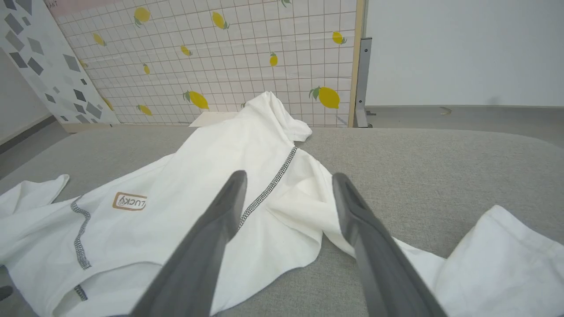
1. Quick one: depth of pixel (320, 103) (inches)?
~34.6 inches
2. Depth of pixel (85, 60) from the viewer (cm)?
~99.4 centimeters
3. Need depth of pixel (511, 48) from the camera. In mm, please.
~762 millimeters
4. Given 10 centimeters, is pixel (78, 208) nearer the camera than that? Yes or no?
no
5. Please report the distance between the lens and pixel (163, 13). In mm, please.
~789 millimeters
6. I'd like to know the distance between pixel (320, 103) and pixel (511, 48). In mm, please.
~732 millimeters
